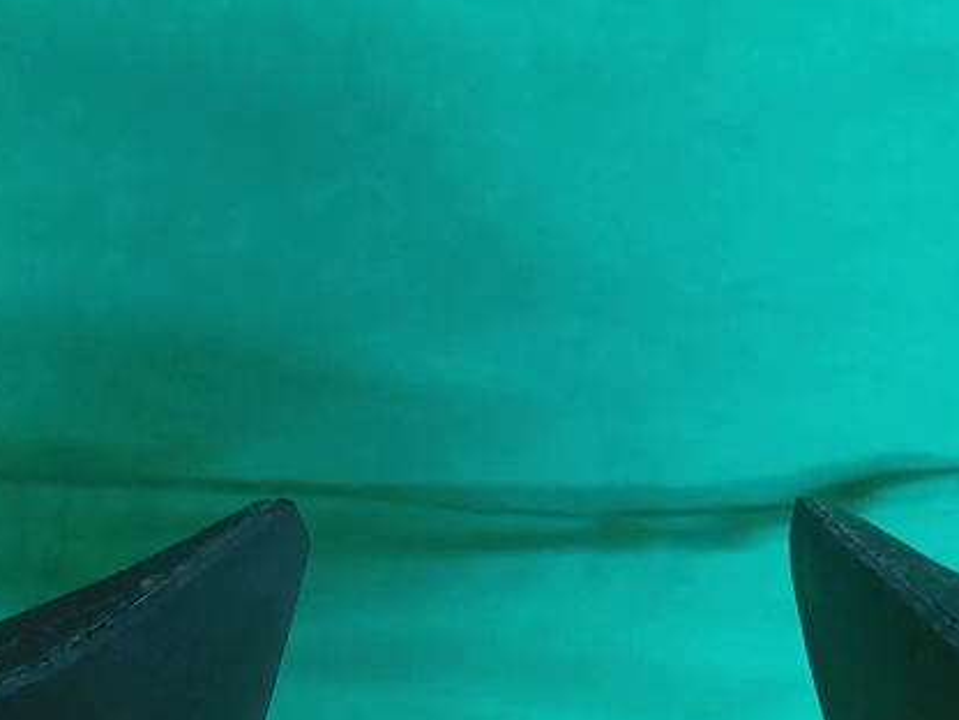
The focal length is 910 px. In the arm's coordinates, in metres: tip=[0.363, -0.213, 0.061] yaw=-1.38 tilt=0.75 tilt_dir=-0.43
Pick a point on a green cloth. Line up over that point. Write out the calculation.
Green cloth: at (540, 215)
Spot straight below the gripper: (448, 441)
Gap right in the image ≈ 0.021 m
Gap up in the image ≈ 0.045 m
Image right, in the arm's axes = (cos(yaw), sin(yaw)) = (cos(-1.38), sin(-1.38)) = (0.190, -0.982)
Image up, in the arm's axes = (-sin(yaw), cos(yaw)) = (0.982, 0.190)
Move = gap right × image right + gap up × image up = 0.021 × (0.190, -0.982) + 0.045 × (0.982, 0.190) = (0.048, -0.012) m
New position = tip + move = (0.363, -0.213) + (0.048, -0.012) = (0.411, -0.225) m
Distance to move = √(0.048² + (-0.012)²) = 0.049 m
Lined up before the move (within 0.02 m)? 0.049 ≥ 0.02, so no
